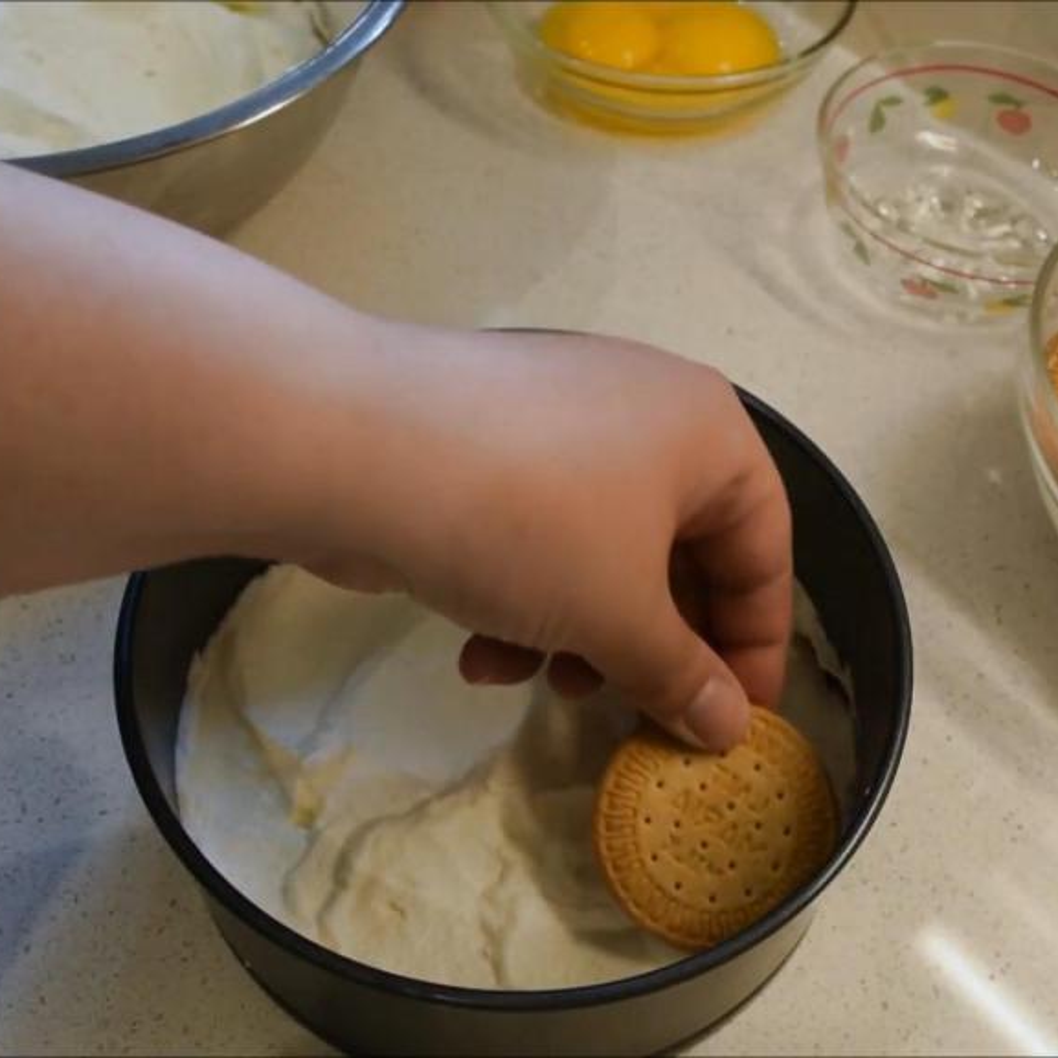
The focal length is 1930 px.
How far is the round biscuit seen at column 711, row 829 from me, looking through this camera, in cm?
Relative to the camera, the round biscuit seen at column 711, row 829 sits at a depth of 49.4 cm.
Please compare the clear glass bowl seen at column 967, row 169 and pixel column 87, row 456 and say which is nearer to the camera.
Comparing the clear glass bowl seen at column 967, row 169 and pixel column 87, row 456, the smaller distance from the camera belongs to pixel column 87, row 456.
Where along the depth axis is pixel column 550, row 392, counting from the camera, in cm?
From the viewpoint of this photo, pixel column 550, row 392 is 38.7 cm away.
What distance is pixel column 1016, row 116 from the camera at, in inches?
In camera coordinates, pixel column 1016, row 116 has a depth of 27.9 in.
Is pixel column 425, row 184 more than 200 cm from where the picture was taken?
Nope
